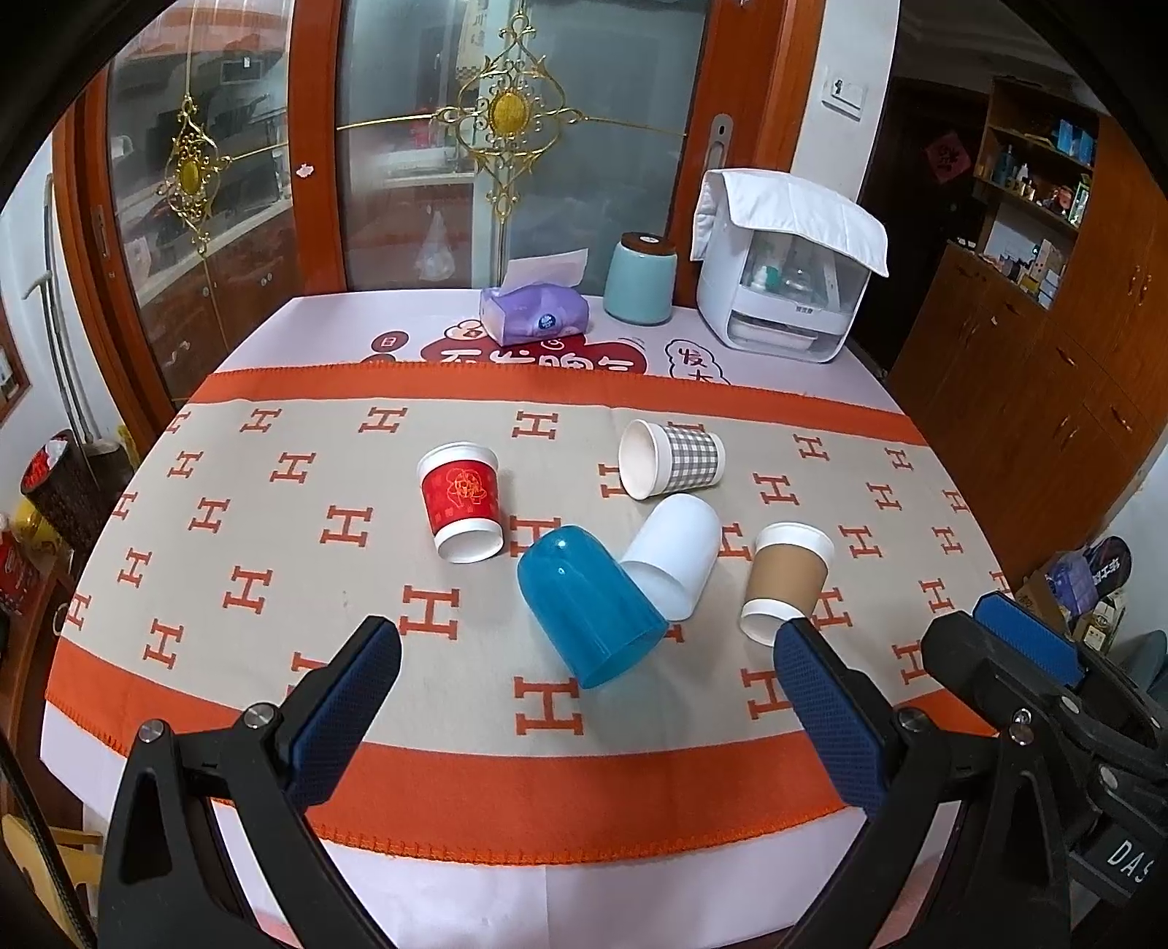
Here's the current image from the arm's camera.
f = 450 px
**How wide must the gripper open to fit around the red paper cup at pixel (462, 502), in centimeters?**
5.8

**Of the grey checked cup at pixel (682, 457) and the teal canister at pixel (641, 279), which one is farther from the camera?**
teal canister

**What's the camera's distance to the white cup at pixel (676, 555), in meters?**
0.324

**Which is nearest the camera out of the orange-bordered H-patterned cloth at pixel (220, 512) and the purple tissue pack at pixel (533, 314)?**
orange-bordered H-patterned cloth

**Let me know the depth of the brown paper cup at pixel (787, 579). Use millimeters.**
318

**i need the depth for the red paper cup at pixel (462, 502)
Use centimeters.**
33.3

